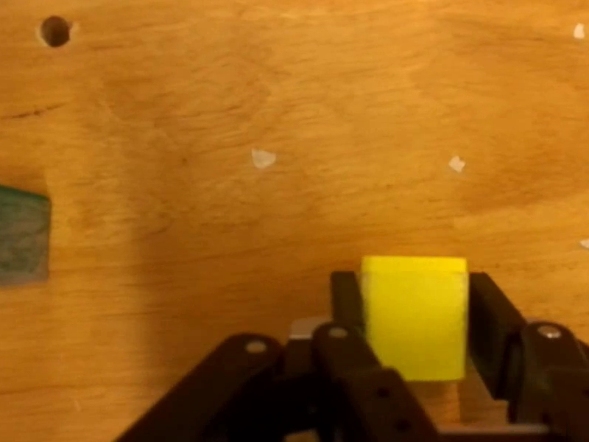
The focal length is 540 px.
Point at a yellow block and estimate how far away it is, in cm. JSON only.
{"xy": [415, 320], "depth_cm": 15.3}
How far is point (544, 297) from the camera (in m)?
0.186
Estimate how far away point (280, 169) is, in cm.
18.4
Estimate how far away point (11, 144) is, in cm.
18.2
